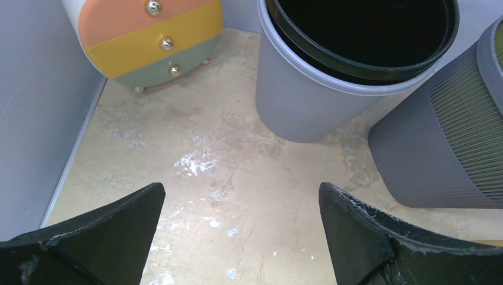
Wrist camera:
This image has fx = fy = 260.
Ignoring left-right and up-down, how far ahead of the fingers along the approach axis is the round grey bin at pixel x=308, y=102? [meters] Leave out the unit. 0.197
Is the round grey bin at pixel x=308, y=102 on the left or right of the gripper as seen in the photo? right
